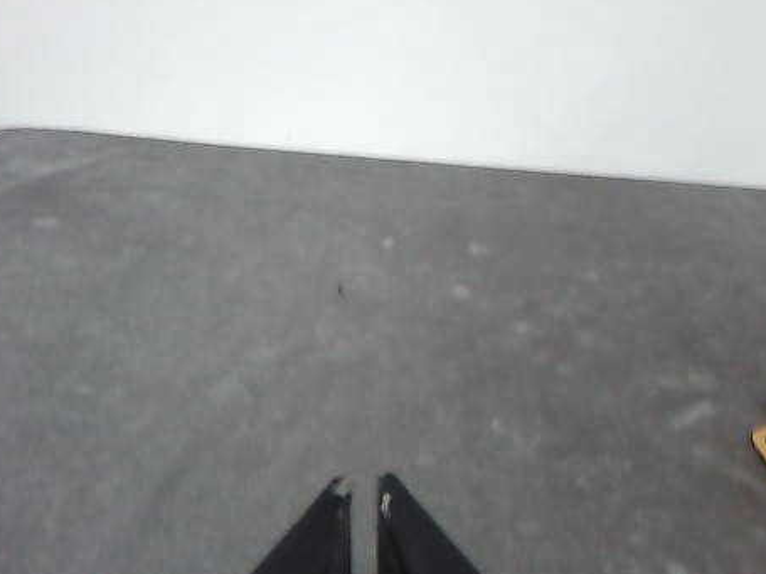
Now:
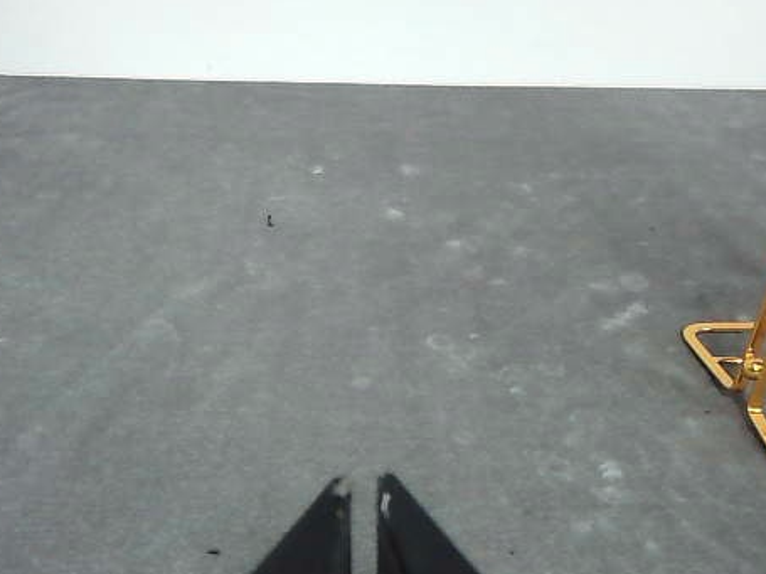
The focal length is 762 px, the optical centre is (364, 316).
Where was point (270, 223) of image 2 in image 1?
[340, 292]
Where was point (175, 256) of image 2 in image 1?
[250, 319]
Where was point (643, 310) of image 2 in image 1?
[711, 410]
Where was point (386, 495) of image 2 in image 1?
on the gripper
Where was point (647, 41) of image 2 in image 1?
[716, 139]
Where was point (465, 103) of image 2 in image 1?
[532, 187]
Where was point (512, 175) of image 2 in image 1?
[579, 262]
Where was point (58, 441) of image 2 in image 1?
[133, 494]
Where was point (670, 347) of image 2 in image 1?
[739, 451]
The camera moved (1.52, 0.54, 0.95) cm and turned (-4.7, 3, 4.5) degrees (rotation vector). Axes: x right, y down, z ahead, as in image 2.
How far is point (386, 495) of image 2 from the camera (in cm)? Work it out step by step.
Match in image 1: it moves with the camera, so can't triangulate
Depth ≈ 11.4 cm
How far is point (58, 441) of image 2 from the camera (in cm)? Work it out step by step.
Match in image 1: (133, 494)
Lens distortion: small
Without the rotation = (133, 494) rotated by (4.7, -3, -4.5) degrees = (105, 451)
Shift in x = 105 − 58 = 47 px
Pixels from centre = 105 − 364 = -259 px
Depth = (focal length × move right − pixels from centre × move ahead) / shift = (762 × 1.52 − (-259) × 0.95) / 47 = (1158.24 − (-246.05)) / 47 = 1404.29 / 47 = 29.9 cm
